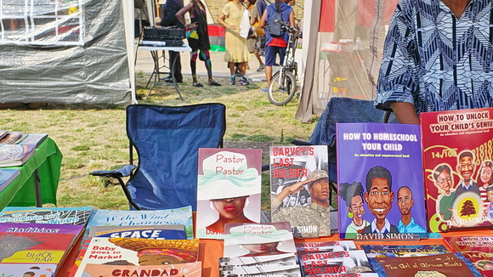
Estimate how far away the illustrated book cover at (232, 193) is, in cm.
171.7
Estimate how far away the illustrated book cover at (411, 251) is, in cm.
157.5
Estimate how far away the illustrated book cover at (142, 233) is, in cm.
157.9
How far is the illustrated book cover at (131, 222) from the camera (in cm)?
171.4
